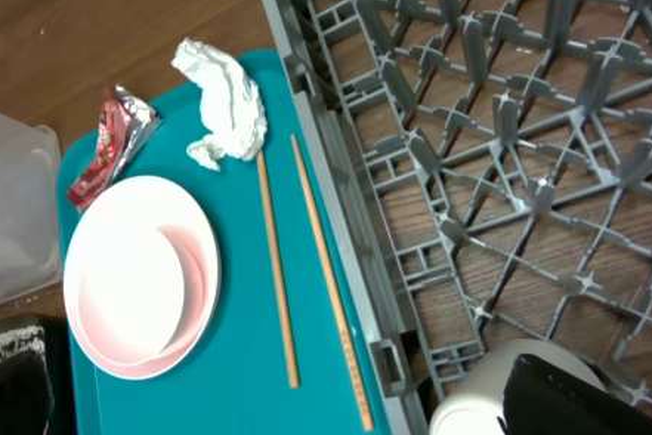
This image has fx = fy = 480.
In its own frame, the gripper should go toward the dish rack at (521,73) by 17.4 cm to the right and 1.4 cm up.
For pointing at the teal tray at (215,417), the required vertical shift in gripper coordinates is down.
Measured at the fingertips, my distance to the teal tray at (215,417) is 34.9 cm.
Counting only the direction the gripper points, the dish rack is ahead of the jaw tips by 27.9 cm.
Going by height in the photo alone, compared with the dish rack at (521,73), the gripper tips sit lower.
